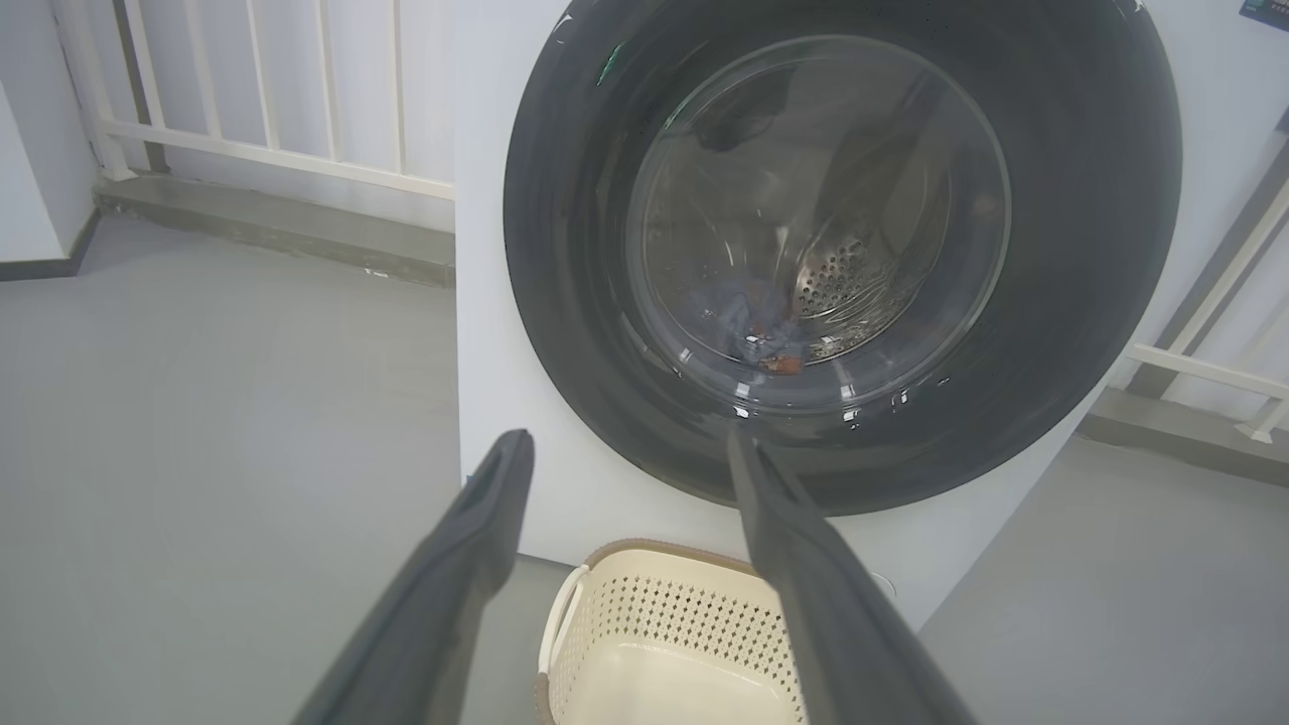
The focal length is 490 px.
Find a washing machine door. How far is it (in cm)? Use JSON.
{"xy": [564, 252], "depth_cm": 40.7}
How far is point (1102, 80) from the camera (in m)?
0.283
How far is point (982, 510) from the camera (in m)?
0.499
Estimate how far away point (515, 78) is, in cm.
36.3
